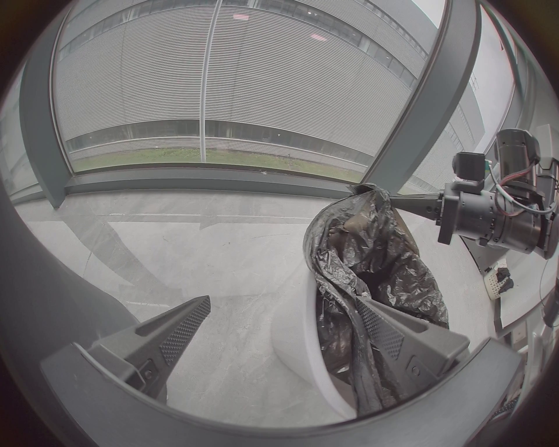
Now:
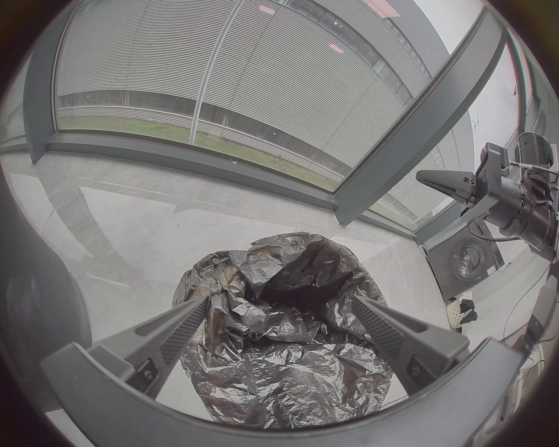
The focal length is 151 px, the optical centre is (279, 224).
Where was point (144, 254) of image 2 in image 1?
[204, 276]
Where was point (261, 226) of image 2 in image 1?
[304, 229]
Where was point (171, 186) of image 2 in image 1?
[211, 206]
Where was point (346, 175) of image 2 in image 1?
[370, 163]
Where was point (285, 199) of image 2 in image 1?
[318, 198]
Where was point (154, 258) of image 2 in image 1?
[214, 279]
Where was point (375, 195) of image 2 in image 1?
[402, 179]
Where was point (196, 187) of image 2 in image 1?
[235, 203]
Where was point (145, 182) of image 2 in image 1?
[184, 207]
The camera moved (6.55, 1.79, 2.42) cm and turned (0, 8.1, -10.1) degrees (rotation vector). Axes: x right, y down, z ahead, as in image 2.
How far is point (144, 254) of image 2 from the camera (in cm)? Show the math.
Match in image 1: (204, 276)
Lens distortion: too large to triangulate
Estimated depth ≈ 26.2 cm
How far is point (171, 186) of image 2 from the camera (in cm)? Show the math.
Match in image 1: (211, 206)
Lens distortion: too large to triangulate
Estimated depth ≈ 39.1 cm
